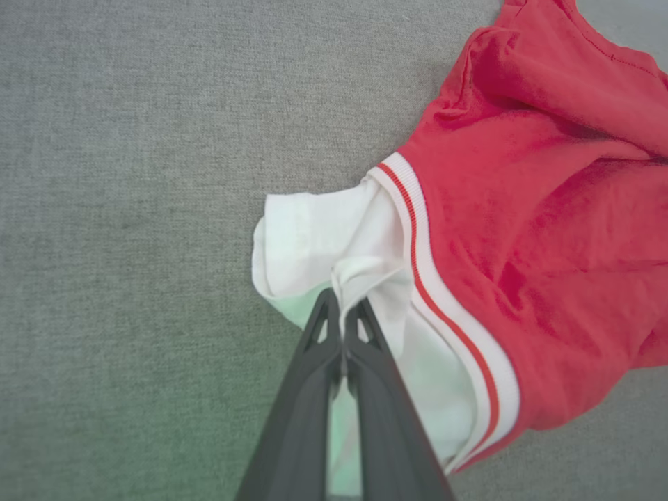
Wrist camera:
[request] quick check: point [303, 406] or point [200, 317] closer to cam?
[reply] point [303, 406]
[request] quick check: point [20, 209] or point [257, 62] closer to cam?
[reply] point [20, 209]
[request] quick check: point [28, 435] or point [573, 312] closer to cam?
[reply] point [28, 435]
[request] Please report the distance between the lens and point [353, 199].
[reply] roughly 5.3 inches
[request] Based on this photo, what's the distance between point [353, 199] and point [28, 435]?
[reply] roughly 5.2 inches
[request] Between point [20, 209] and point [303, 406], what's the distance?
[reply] roughly 5.0 inches
